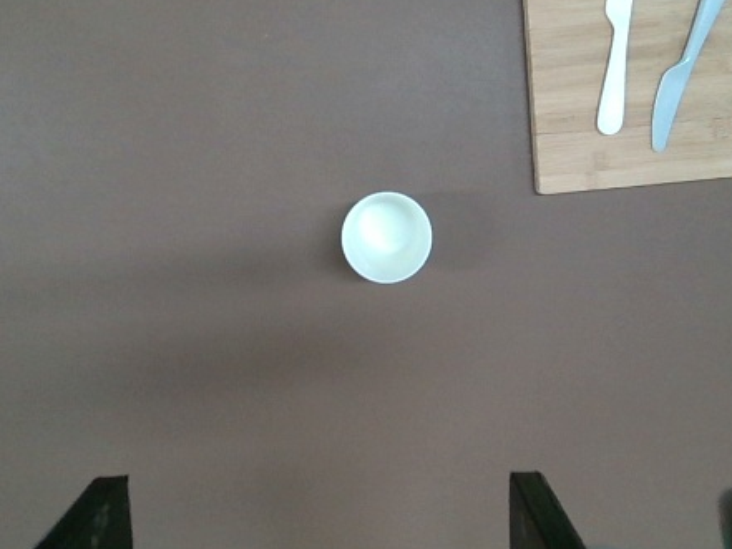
[request] Please determine whether pixel (163, 518) is closer to the camera than pixel (175, 53).
[reply] no
[request] Work out how far pixel (531, 299) is from the camera's viewpoint. Don't use digits.
[reply] sixty-three centimetres
[request] Depth of pixel (188, 209) from the viewer? Don't use digits.
[reply] sixty-two centimetres
